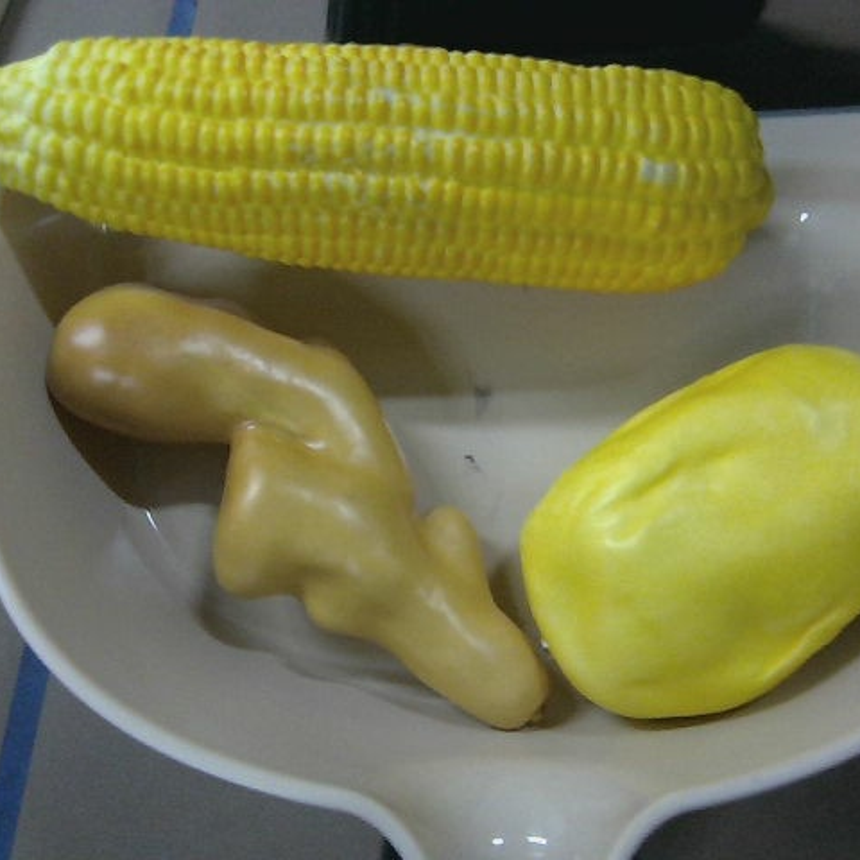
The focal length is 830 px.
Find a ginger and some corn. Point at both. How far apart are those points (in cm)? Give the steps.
Ginger: pixel (305, 520), depth: about 17.2 cm
Corn: pixel (377, 162), depth: about 17.3 cm
Offset in the image plane: about 7.6 cm
Depth offset = 17.3 - 17.2 = 0.1 cm
Straight-line distance = sqrt(offset in the image plane^2 + depth offset^2) = sqrt(7.6^2 + 0.1^2) = 7.6 cm
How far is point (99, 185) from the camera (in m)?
0.177
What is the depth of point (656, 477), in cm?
15.9
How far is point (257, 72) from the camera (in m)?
0.173
